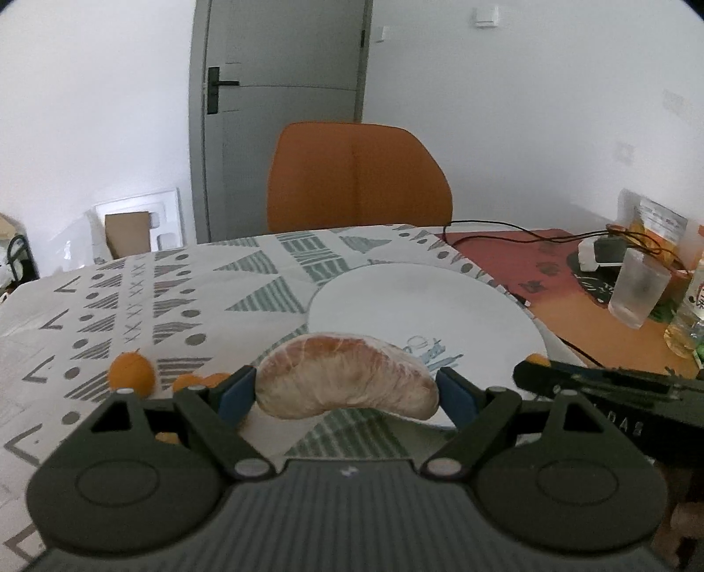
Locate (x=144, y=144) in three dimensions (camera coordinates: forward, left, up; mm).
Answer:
(1163, 934, 680)

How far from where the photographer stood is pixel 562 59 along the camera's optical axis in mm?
549

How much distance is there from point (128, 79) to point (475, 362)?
5.372 ft

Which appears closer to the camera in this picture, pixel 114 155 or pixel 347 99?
pixel 114 155

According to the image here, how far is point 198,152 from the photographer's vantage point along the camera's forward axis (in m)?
1.30

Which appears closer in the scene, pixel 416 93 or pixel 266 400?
pixel 266 400

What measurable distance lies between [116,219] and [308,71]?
1155 millimetres

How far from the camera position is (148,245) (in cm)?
135.4

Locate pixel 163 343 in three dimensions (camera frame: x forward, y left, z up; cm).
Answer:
(24.4, 15.8, -4.2)

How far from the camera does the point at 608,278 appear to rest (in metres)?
0.47

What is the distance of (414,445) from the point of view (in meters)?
0.20

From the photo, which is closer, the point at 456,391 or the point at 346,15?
the point at 456,391

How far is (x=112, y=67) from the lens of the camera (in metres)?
0.89

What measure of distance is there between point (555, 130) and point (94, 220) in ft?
5.83

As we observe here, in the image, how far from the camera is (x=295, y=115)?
1.41 meters

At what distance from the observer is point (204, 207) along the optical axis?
144.9 centimetres

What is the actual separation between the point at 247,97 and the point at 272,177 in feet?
3.27
